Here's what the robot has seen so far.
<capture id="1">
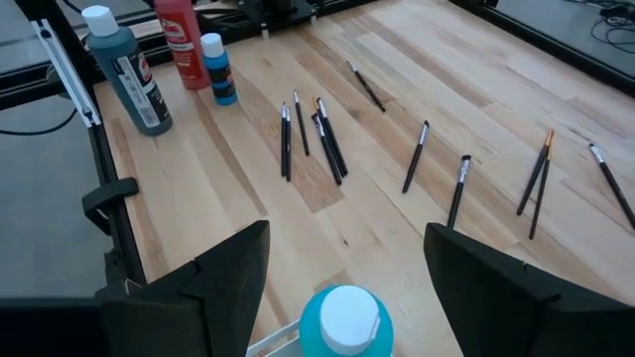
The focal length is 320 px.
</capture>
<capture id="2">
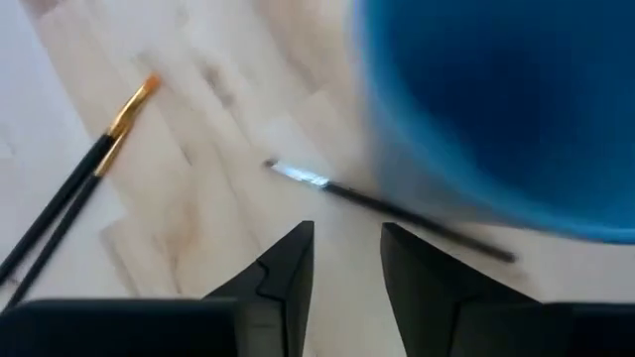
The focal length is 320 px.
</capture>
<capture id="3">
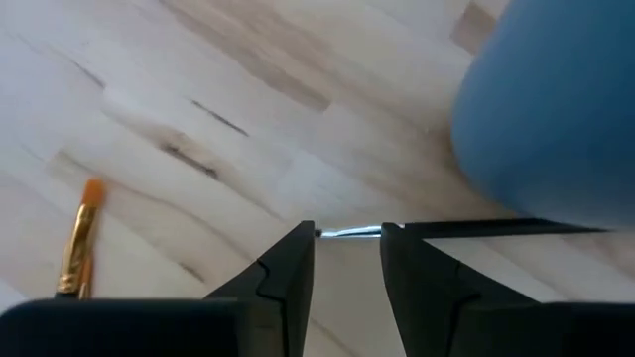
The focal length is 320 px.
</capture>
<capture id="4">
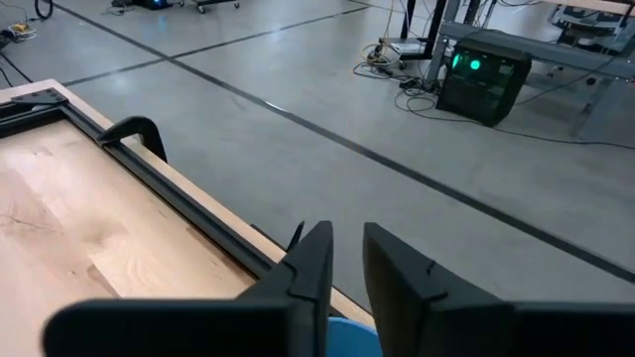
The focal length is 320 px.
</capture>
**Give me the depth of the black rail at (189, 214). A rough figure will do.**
Roughly 37 centimeters.

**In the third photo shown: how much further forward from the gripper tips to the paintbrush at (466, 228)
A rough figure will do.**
Roughly 1 centimeter.

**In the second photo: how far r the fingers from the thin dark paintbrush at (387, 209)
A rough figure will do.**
Roughly 7 centimeters.

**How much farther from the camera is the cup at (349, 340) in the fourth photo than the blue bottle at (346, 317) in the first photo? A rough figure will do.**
3 centimeters.

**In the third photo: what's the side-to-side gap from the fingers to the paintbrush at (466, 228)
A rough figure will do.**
Right by 4 centimeters.

